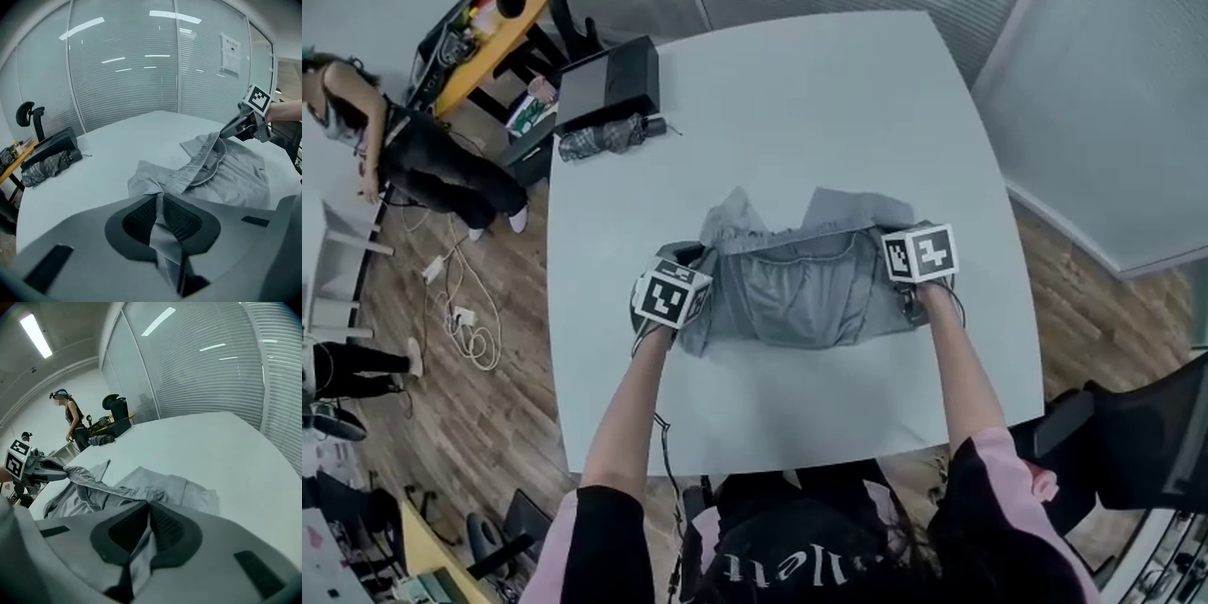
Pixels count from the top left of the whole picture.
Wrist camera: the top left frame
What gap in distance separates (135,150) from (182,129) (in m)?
0.24

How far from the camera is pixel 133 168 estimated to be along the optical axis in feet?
0.73

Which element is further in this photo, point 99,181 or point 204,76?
point 204,76

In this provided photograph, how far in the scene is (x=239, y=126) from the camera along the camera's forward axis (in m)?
0.18

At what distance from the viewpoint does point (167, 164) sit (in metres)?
0.22

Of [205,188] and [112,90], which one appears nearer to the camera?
[205,188]

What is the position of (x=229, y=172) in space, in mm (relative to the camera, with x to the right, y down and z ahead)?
(183, 53, 164)

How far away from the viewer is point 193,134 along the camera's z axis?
34.1 cm

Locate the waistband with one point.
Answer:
(204,158)

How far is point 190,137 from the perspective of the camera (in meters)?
0.32

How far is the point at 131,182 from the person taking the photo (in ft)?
0.61

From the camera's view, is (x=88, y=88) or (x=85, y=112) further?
(x=85, y=112)

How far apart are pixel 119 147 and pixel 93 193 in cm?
18.2

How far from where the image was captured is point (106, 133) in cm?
44.5

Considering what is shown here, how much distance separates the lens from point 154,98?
798 millimetres

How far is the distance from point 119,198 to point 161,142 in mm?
222

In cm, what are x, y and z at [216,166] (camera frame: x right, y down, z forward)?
(15.3, 3.7, 17.6)

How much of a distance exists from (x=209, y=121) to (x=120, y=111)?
799 millimetres
